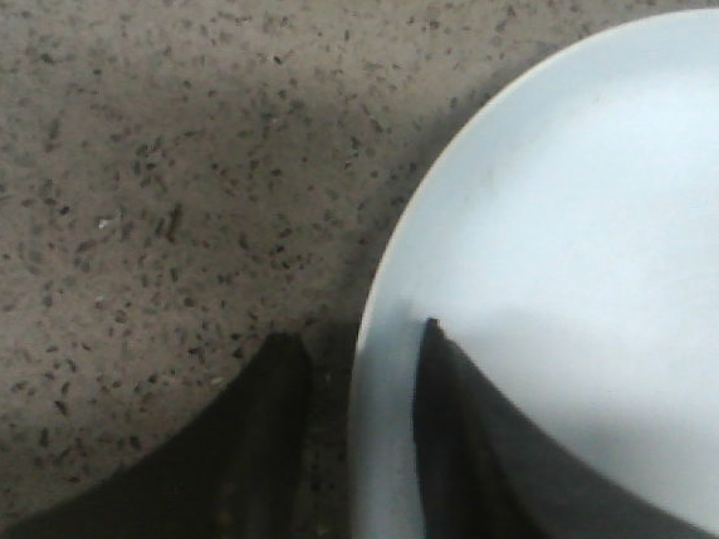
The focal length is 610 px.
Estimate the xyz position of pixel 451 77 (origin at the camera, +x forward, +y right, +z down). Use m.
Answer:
(0.147, 0.022, -0.046)

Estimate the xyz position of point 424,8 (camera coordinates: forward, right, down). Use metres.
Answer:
(0.149, 0.016, -0.064)

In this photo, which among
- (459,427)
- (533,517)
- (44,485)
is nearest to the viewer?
(533,517)

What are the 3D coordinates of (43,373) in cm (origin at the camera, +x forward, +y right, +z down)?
(12.7, -6.3, 2.1)

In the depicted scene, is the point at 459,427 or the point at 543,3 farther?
the point at 543,3

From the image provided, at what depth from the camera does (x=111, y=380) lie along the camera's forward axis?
0.419ft

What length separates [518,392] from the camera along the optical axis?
13.7 centimetres

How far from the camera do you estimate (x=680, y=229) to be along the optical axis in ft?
0.48

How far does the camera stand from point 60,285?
129mm

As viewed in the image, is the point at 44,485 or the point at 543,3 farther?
the point at 543,3

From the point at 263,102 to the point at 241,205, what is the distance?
0.082ft

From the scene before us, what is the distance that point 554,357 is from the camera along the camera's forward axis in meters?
0.14

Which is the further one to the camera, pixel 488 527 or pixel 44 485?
pixel 44 485

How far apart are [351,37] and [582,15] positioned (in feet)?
0.20

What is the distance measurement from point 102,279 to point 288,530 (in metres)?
0.06

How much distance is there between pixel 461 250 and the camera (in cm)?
13.7

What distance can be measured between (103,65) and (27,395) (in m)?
0.07

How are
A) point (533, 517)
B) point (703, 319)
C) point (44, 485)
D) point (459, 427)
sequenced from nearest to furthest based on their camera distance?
point (533, 517)
point (459, 427)
point (44, 485)
point (703, 319)

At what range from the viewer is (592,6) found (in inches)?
6.08

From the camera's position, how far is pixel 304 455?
12.8 cm

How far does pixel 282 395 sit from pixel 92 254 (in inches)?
2.21

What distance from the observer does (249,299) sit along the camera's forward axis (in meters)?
0.13

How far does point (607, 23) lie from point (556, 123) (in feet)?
0.12
